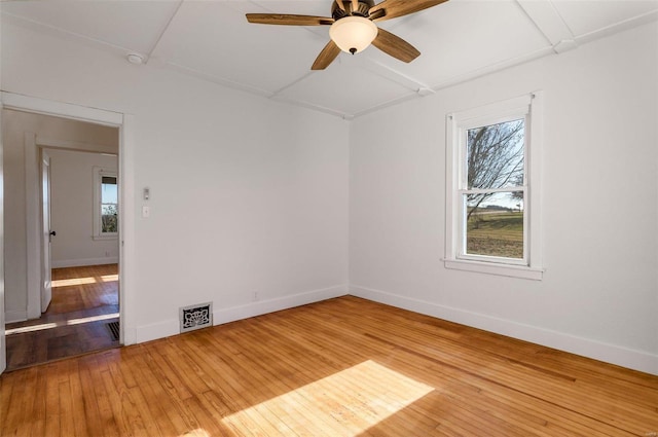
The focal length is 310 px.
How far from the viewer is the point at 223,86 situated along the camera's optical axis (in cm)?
361

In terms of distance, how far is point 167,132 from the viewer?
324 cm

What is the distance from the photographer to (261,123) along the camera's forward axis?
13.0 ft

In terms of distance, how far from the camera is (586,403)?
208 centimetres

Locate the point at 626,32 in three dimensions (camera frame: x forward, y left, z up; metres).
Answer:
(2.55, -2.44, 1.52)

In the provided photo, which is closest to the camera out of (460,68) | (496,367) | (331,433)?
(331,433)

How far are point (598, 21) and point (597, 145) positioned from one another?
3.20ft

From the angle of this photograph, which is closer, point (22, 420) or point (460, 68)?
point (22, 420)

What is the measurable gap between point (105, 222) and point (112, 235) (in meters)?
0.38

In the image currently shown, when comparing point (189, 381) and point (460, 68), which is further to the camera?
point (460, 68)

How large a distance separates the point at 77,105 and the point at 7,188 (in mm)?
1700

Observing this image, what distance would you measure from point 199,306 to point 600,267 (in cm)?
389

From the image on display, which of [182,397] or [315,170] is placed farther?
[315,170]

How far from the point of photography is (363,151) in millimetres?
4754

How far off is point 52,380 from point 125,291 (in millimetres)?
837

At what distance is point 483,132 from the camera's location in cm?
355

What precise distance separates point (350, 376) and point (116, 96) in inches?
130

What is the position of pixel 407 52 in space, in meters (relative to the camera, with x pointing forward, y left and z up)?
(2.40, -0.61, 1.27)

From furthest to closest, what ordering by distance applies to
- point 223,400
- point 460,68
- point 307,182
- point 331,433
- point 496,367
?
point 307,182 > point 460,68 > point 496,367 > point 223,400 > point 331,433

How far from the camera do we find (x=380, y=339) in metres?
3.18

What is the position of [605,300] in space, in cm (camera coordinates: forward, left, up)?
(268, -237, -71)

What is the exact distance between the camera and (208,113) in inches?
138

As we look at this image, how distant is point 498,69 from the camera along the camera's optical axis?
3.21 metres
